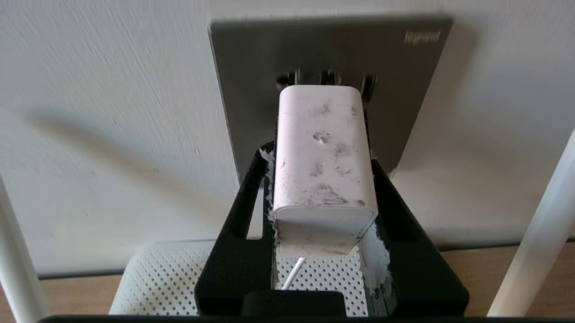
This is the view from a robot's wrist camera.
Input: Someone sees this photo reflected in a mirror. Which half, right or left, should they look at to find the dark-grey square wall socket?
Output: left
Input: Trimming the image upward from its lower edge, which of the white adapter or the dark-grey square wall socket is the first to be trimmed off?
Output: the white adapter
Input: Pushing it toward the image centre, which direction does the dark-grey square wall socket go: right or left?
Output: left
